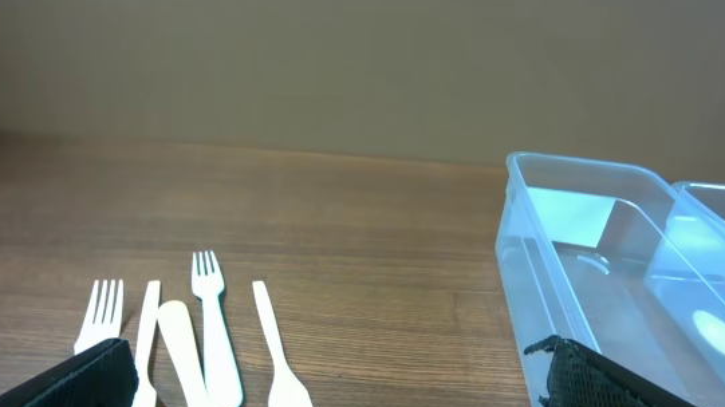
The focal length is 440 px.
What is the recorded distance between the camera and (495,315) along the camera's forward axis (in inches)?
14.24

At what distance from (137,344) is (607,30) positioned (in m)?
0.599

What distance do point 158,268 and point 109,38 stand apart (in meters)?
0.356

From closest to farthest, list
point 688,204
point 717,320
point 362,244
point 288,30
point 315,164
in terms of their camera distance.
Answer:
point 717,320 → point 688,204 → point 362,244 → point 288,30 → point 315,164

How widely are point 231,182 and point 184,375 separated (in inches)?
11.27

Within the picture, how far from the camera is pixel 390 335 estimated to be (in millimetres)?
331

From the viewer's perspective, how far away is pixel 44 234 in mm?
400

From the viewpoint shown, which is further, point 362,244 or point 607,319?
point 362,244

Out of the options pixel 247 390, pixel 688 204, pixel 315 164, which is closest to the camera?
pixel 247 390

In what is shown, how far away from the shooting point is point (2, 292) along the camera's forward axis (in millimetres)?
330

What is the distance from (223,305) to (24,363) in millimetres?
133

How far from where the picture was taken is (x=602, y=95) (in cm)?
57.7

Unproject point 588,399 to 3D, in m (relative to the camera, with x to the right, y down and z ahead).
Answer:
(0.042, 0.036, 0.082)

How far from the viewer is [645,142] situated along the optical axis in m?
0.608

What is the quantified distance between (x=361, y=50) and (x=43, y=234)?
0.407 meters

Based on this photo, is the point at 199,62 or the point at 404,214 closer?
the point at 404,214

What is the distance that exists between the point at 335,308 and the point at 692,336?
283mm

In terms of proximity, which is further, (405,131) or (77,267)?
(405,131)

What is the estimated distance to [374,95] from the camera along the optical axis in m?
0.581

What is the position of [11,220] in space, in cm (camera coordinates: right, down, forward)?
(-35.0, 1.7, 41.5)

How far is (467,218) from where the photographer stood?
1.621 ft

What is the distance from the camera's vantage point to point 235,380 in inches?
10.87

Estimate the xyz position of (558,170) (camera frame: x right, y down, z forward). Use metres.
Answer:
(0.182, -0.031, 0.413)
